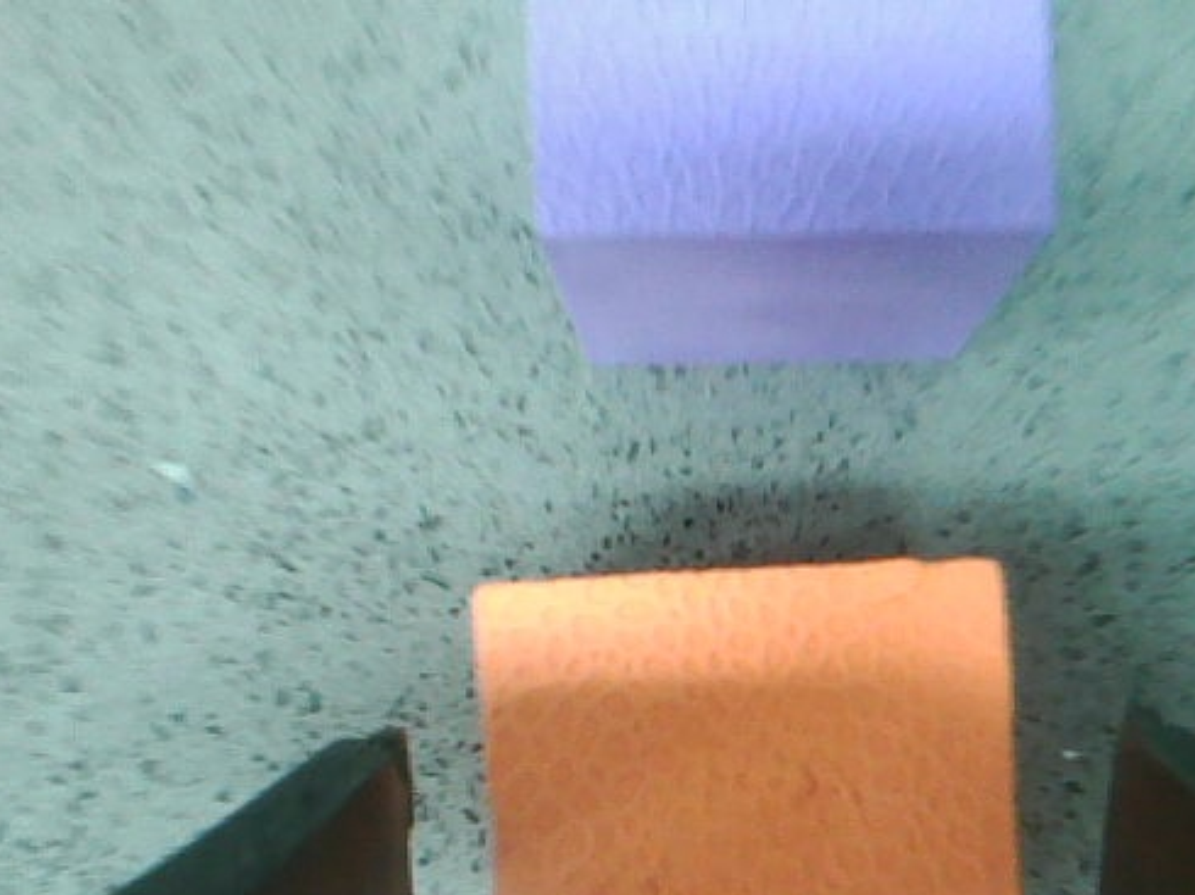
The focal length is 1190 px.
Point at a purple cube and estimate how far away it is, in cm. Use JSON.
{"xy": [781, 181], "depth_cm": 13.9}
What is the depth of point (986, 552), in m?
0.196
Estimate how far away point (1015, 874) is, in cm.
13.2
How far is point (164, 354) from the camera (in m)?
0.197
